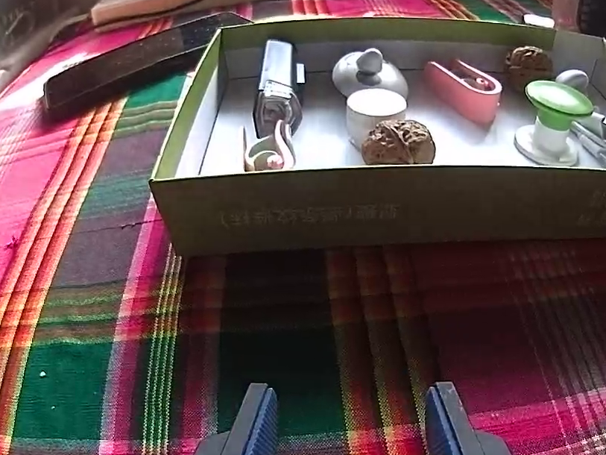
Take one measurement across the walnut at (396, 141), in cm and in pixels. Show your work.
Actual size ≈ 2.8 cm
Edge pixels: (362, 142), (434, 141)
Size in the image = √((434 - 362)² + (142 - 141)²) = 72 px
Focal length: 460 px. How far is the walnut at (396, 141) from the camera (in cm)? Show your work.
Depth = focal length × actual size / size in the image = 460 × 2.8 / 72 = 17.9 cm
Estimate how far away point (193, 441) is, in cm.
11.9
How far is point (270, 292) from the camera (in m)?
0.153
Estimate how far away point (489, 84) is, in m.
0.215
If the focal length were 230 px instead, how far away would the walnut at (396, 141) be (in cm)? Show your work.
Depth = focal length × actual size / size in the image = 230 × 2.8 / 72 = 8.9 cm
